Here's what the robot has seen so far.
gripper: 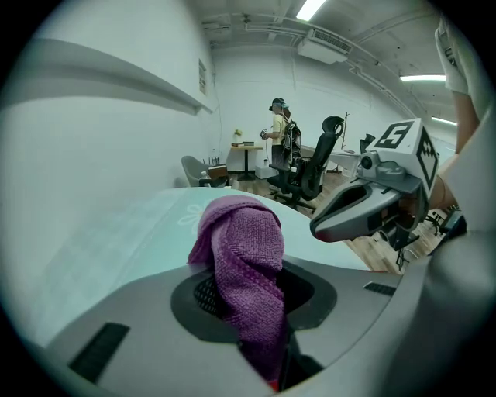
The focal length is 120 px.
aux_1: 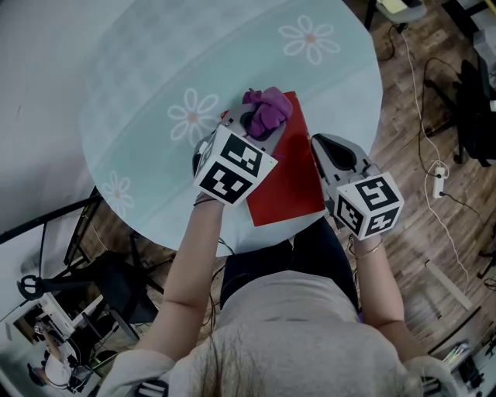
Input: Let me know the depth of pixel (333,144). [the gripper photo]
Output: It's about 2.9 feet away.
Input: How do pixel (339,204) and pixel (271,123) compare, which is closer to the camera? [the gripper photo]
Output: I'd say pixel (339,204).
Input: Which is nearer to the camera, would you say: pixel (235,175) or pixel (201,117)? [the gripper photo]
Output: Pixel (201,117) is closest.
